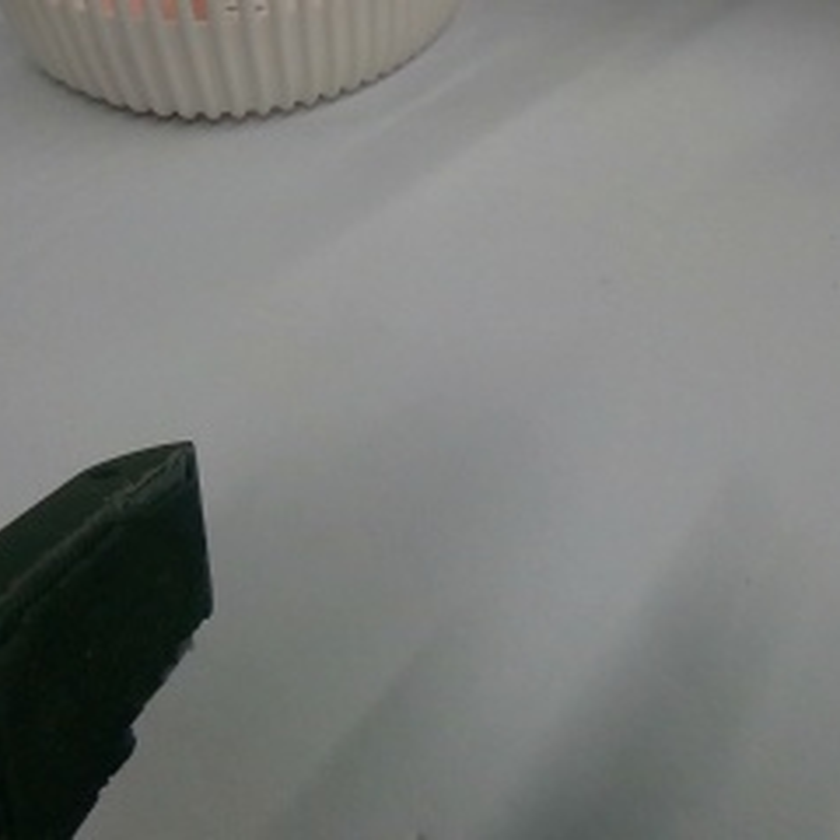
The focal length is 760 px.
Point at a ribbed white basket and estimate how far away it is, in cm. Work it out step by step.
Location: (211, 61)
Edge pixels: (33, 59), (407, 59)
Size in the image = 407 - 33 = 374 px
Actual size ≈ 11.1 cm
Depth = focal length * actual size / size in the image = 760 * 11.1 / 374 = 22.6 cm
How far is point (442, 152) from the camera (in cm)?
22.7
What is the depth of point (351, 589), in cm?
14.0
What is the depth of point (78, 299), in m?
0.18
